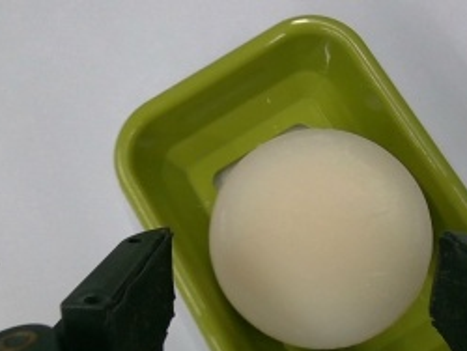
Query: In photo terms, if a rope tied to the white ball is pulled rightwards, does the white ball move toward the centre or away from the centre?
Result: Away from the centre.
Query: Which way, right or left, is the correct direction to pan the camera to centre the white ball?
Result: Right.
